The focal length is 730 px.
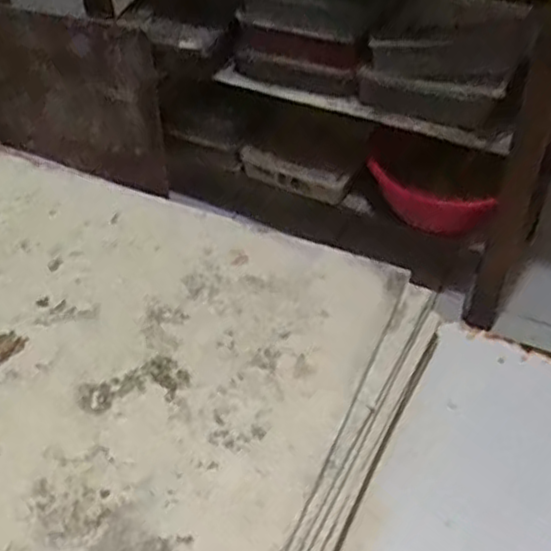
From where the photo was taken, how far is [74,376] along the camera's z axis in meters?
0.632

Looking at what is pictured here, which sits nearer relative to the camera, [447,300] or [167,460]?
[167,460]

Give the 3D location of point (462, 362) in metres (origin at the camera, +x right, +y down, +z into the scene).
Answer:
(0.177, 0.083, 0.700)

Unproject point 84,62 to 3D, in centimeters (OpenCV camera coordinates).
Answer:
(-46.4, -51.6, 174.9)

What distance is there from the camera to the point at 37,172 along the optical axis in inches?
32.73

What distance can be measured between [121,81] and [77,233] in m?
1.081

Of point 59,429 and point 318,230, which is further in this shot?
point 318,230

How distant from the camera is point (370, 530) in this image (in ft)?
1.924

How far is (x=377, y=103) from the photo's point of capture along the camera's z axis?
1.542 meters

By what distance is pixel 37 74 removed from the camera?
181.3 centimetres

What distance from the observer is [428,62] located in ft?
4.589

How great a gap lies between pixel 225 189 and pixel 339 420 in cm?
141.6

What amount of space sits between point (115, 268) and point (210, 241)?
100mm

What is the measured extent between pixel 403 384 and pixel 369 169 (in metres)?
1.074

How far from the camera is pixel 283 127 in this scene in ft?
5.683

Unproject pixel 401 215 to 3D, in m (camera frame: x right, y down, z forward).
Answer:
(0.290, -0.138, 1.710)

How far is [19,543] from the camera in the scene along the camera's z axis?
1.725 feet

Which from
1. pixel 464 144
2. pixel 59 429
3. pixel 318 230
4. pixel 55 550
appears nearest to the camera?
pixel 55 550

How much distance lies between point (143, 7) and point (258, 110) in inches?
19.77

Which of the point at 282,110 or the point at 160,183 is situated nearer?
the point at 282,110

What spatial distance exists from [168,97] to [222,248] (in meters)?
1.143

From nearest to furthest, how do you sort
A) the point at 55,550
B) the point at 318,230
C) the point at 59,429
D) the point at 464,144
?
the point at 55,550 < the point at 59,429 < the point at 464,144 < the point at 318,230

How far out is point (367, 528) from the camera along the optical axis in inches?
23.06
